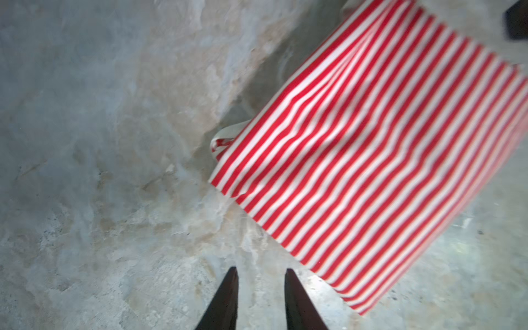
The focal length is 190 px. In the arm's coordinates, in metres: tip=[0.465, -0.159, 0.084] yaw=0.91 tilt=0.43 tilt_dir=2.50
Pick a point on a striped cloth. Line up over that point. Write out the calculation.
Striped cloth: pixel (395, 123)
Going straight down, the gripper lands at: (259, 225)
Offset right in the picture: about 0.108 m
Offset up in the picture: about 0.083 m
Picture right, in the arm's axes = (cos(yaw), sin(yaw)) = (cos(0.91), sin(0.91)) = (0.614, 0.790)
Picture up, in the arm's axes = (-sin(yaw), cos(yaw)) = (-0.790, 0.614)
Move = offset right * picture right + offset up * picture up = 0.108 * (0.614, 0.790) + 0.083 * (-0.790, 0.614) = (0.001, 0.136) m
Target = tip + move = (0.465, -0.159) + (0.001, 0.136) = (0.466, -0.023) m
Distance to move = sqrt(0.001^2 + 0.136^2) = 0.136 m
Lined up to begin with (within 0.02 m)? 0.136 >= 0.02, so no
